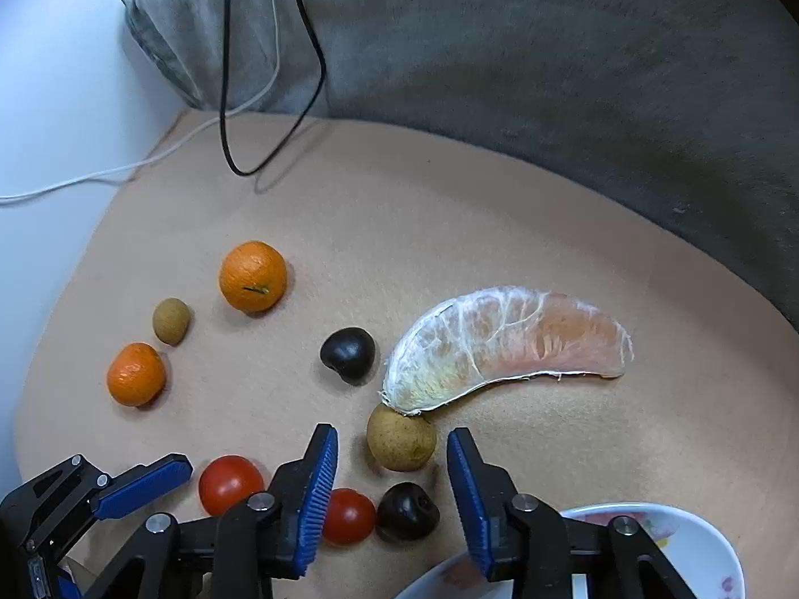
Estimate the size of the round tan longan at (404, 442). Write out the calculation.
Actual size ≈ 2.7 cm
Opposite edges: (367, 430), (433, 453)
Size in pixels = sqrt((433 - 367)^2 + (453 - 430)^2) = 70 px
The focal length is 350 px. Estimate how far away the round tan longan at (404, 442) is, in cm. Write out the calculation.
Depth = focal length * actual size / size in pixels = 350 * 2.7 / 70 = 13.5 cm
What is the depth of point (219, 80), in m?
0.229
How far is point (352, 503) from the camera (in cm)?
12.7
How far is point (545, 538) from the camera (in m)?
0.067
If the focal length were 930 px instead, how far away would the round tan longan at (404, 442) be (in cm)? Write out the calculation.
Depth = focal length * actual size / size in pixels = 930 * 2.7 / 70 = 35.9 cm
